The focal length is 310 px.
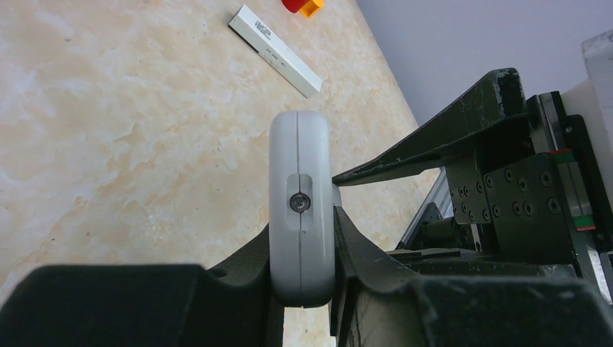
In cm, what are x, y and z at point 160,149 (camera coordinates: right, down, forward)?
(-14.0, -2.2, 28.8)

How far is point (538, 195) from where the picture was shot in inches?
4.67

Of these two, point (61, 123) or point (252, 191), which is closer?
point (61, 123)

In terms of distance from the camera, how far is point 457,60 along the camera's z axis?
2.398 feet

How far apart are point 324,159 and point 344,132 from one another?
44.9 centimetres

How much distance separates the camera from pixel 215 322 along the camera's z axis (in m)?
0.043

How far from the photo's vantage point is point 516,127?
142 mm

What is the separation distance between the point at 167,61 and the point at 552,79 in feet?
2.430

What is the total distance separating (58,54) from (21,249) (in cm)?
15.6

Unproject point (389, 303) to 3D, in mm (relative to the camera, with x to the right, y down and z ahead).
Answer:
(12, 20, 47)

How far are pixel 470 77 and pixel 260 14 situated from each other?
524mm

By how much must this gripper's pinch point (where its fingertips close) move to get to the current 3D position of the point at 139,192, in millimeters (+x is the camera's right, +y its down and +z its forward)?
(-146, -3, 114)

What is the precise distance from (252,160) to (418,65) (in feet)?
1.954

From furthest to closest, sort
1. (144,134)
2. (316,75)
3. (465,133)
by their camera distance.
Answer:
(316,75) > (144,134) > (465,133)

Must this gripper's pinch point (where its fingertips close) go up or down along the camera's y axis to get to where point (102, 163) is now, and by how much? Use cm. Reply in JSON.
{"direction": "up", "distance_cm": 2.7}

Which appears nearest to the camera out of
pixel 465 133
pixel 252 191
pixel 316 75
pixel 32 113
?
pixel 465 133

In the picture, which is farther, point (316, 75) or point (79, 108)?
point (316, 75)

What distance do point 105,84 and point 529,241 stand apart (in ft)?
1.064

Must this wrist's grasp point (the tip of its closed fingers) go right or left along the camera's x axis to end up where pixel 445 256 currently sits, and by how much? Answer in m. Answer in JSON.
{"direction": "right", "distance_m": 0.071}

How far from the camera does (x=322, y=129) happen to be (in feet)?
0.278

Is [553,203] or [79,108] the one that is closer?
[553,203]

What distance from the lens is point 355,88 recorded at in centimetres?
59.9

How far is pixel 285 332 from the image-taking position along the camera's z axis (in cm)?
32.2

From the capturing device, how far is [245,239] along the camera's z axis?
1.063 ft

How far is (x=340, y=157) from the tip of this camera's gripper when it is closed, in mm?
348

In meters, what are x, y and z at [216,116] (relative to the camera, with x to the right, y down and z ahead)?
(-0.106, -0.063, 0.346)

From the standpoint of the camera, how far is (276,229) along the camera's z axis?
0.079m
